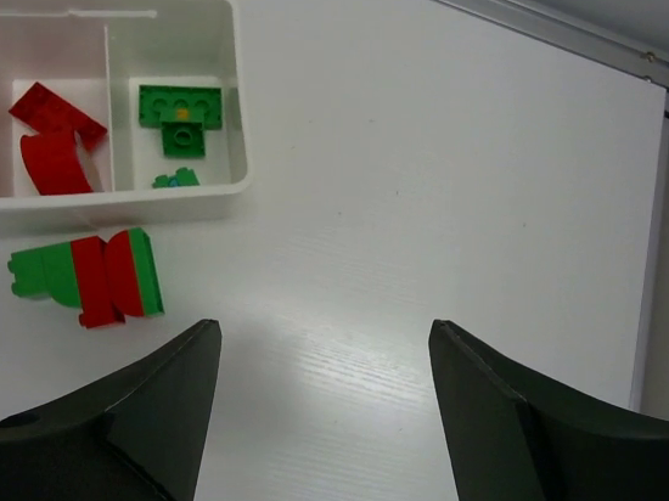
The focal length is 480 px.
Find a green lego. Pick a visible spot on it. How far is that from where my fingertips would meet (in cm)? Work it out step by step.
Where the fingertips would meet: at (323, 329), depth ≈ 14.9 cm
Green lego: at (157, 99), depth ≈ 37.4 cm
Forward = object depth − fingertip depth = 37.4 − 14.9 = 22.5 cm
Right of the fingertips ≈ -13.5 cm
Down from the fingertips ≈ -14.8 cm
Distance = √(forward² + right² + down²) = √(22.5² + (-13.5)² + (-14.8)²) = 30.1 cm
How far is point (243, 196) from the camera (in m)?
0.392
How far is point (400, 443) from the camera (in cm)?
37.8
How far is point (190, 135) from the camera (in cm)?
37.8
